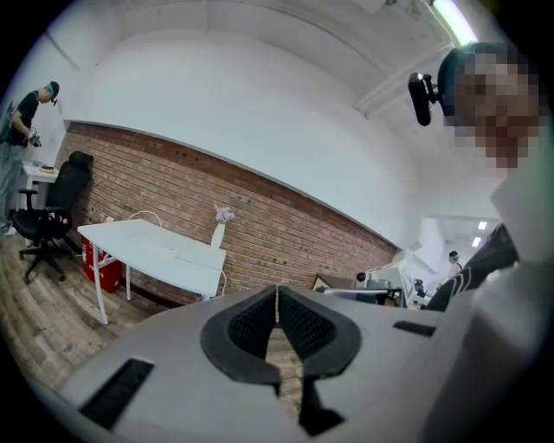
What distance is the white vase at (218,232) from the camera at?
Options: 36.5 inches | 17.9 inches
36.5 inches
The point at (384,293): less than 3 inches from camera?
Options: Yes | No
No
How far do you reckon the white vase at (218,232) is from the point at (248,187)?
Options: 17.3 inches | 10.2 inches
17.3 inches
Estimate the camera's range to the table at (156,251).
Options: 20.4 inches | 32.8 inches | 52.8 inches | 85.1 inches
20.4 inches
i need the depth for the point at (209,256)
Options: 22.1 inches | 11.1 inches | 31.2 inches | 15.7 inches
31.2 inches
Work out how far the point at (250,202) is from the camera's viewpoint.
Options: 10.5 inches | 21.2 inches | 42.7 inches
42.7 inches
From where this photo was taken, how far away is the point at (300,133)?
Options: 283.5 inches | 148.0 inches | 77.3 inches | 40.3 inches
40.3 inches
How far from the camera would you say the point at (261,179) is?
Options: 43.1 inches | 27.1 inches
43.1 inches
